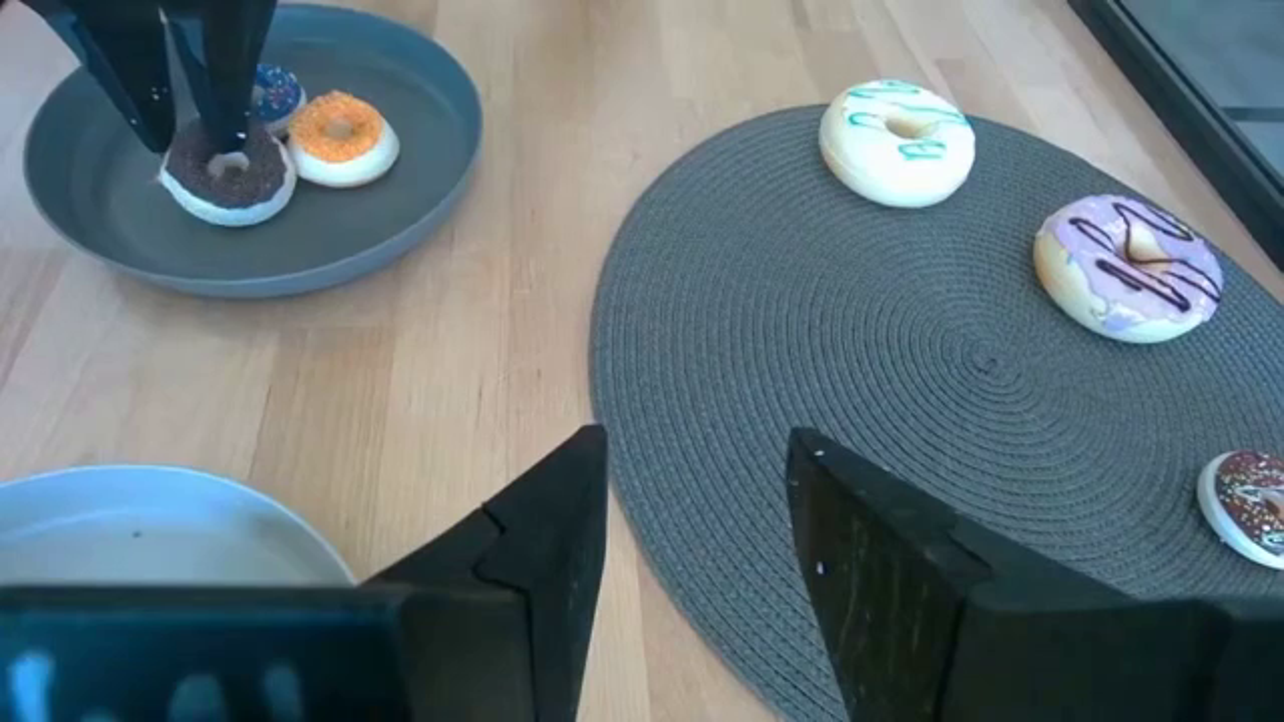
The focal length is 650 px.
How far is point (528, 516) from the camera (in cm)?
7.2
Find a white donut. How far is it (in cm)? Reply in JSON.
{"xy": [897, 141], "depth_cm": 34.1}
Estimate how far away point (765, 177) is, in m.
0.358
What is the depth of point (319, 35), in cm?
36.5
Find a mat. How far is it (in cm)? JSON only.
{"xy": [964, 382], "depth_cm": 29.6}
